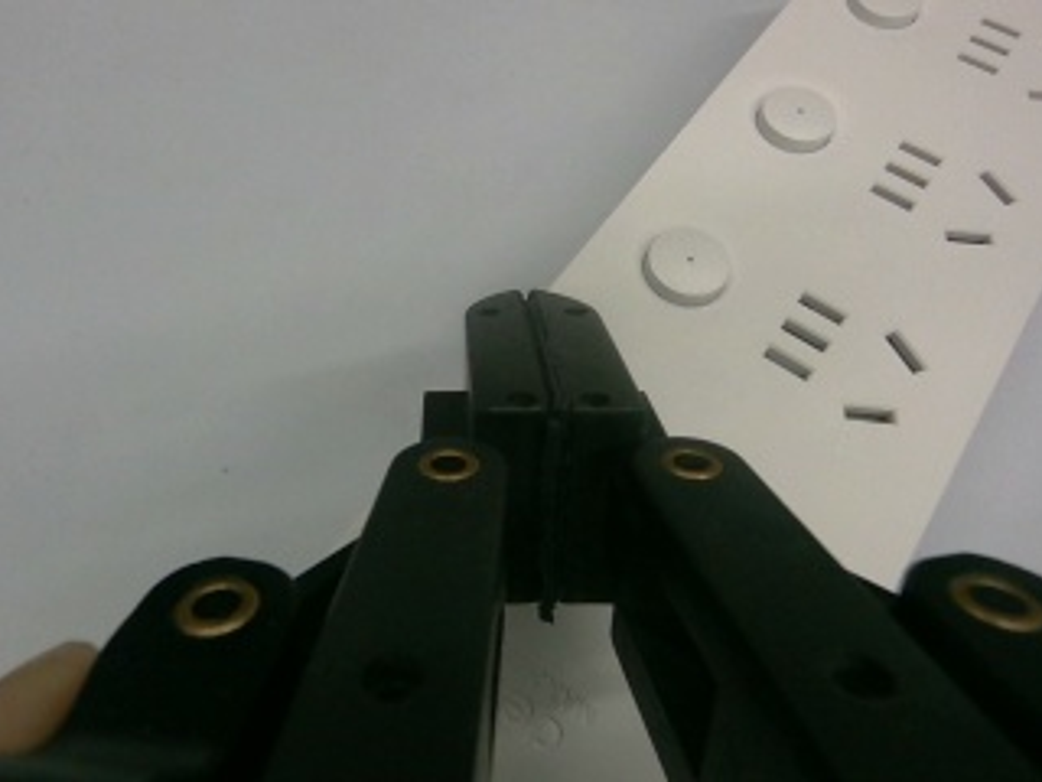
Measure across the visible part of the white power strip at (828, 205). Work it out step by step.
True size ~ 7.2 cm
Edges: (682, 132), (1034, 309)
Size in the image = sqrt((1034 - 682)**2 + (309 - 132)**2) = 394 px
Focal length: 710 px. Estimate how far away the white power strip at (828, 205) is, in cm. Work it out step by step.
Depth = focal length * true size / size in the image = 710 * 7.2 / 394 = 13.0 cm
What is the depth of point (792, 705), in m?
0.05
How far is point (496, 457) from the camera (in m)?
0.08
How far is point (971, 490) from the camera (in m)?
0.14
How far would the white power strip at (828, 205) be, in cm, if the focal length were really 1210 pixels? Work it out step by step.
Depth = focal length * true size / size in the image = 1210 * 7.2 / 394 = 22.1 cm
